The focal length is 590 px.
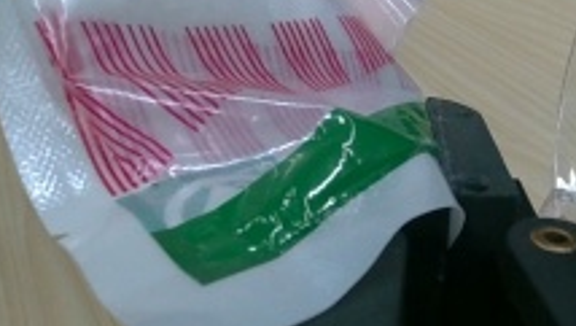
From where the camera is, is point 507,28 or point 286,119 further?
point 507,28

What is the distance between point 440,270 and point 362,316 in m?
0.02

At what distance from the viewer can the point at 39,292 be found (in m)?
0.26

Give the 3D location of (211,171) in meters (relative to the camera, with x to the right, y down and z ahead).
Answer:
(-0.009, 0.001, 0.077)

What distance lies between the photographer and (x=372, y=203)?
0.242 ft

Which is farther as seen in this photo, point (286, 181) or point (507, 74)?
point (507, 74)

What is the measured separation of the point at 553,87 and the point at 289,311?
0.28 meters

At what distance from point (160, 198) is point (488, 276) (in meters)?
0.04

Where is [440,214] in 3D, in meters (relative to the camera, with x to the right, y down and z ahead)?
(0.020, 0.007, 0.076)

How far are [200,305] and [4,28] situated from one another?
0.154ft

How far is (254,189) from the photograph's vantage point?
75 mm

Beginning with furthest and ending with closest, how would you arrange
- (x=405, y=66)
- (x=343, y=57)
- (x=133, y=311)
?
1. (x=405, y=66)
2. (x=343, y=57)
3. (x=133, y=311)

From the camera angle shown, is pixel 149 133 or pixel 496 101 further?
pixel 496 101

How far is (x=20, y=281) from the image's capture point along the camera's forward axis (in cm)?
26.3

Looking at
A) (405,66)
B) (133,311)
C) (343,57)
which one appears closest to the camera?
(133,311)

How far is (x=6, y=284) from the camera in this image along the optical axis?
263 mm

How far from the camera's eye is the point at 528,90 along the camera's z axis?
0.30 metres

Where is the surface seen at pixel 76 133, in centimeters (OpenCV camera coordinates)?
(-2.6, -0.4, 7.9)

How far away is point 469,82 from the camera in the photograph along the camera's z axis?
0.31 m

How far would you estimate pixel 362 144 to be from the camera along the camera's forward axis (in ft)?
0.26

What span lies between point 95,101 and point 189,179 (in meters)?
0.02

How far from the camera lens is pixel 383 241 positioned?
7.1cm
